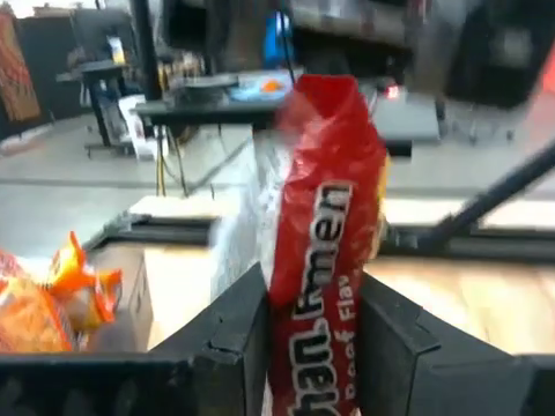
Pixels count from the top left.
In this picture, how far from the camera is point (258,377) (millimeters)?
75 mm
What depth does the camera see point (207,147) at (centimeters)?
413.5 cm
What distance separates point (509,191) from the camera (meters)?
0.457 m
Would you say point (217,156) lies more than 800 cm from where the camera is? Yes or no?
no
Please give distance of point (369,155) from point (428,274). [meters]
0.447 m
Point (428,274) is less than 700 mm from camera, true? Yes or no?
yes
